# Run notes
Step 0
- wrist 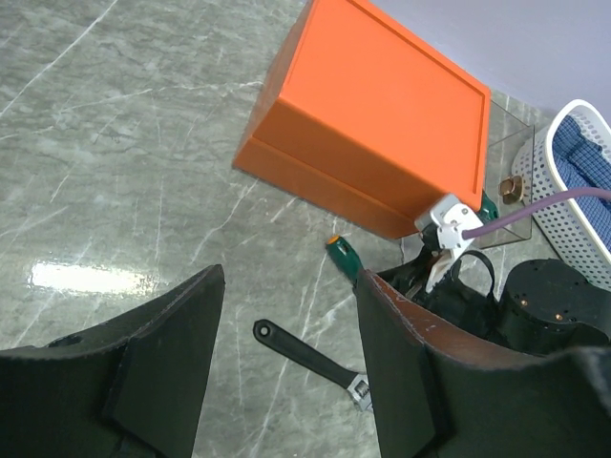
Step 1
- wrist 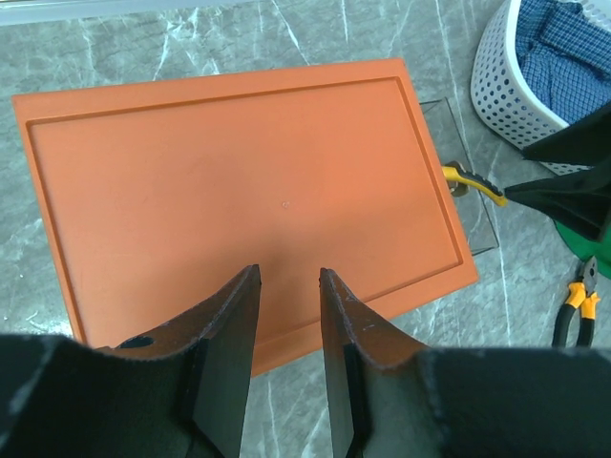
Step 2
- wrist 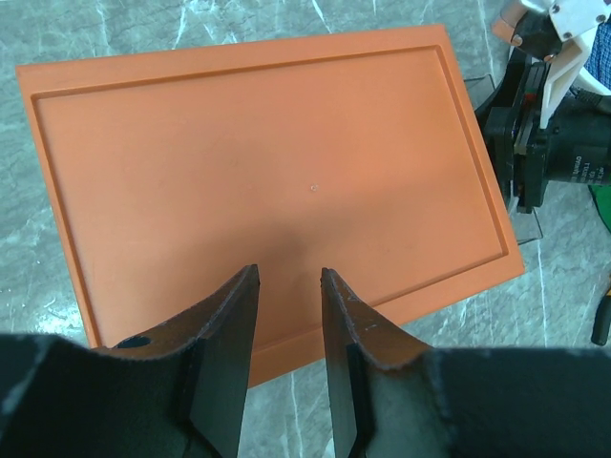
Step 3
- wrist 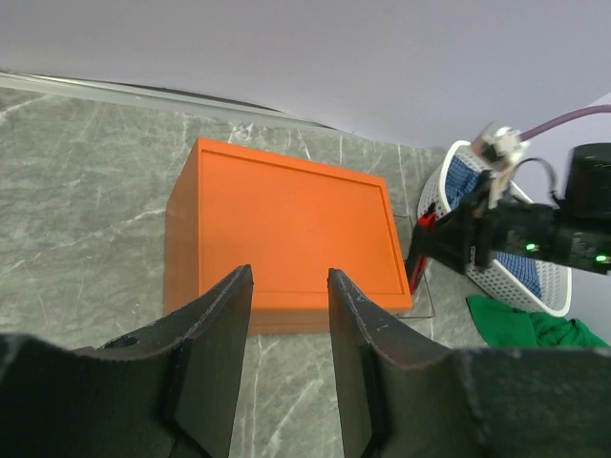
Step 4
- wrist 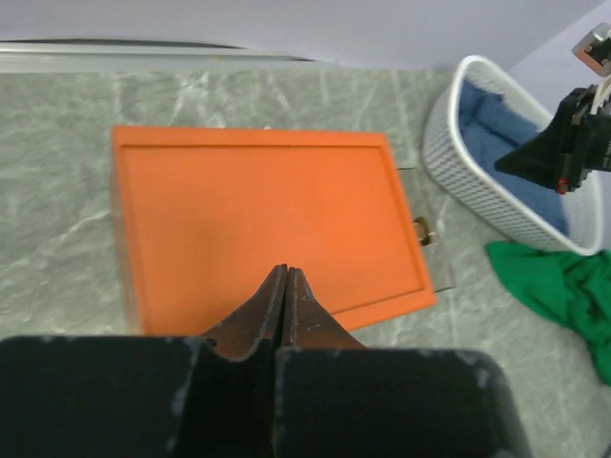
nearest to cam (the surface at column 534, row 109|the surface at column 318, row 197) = surface at column 318, row 197
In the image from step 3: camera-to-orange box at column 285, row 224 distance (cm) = 36
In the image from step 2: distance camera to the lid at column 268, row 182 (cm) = 18
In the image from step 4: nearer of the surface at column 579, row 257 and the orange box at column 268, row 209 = orange box at column 268, row 209
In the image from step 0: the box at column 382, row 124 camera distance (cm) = 35
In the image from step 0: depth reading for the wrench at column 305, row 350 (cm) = 41
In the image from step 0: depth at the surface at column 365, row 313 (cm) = 13
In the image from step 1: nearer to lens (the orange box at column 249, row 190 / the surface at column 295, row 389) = orange box at column 249, row 190
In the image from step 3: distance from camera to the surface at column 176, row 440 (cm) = 7
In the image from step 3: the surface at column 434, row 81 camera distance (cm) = 63
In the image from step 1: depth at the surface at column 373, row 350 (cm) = 7
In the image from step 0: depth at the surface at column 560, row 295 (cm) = 26
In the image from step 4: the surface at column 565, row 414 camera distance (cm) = 58
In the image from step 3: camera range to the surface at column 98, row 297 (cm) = 39
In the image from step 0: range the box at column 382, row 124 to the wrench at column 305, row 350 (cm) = 25
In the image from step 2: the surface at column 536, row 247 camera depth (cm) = 42
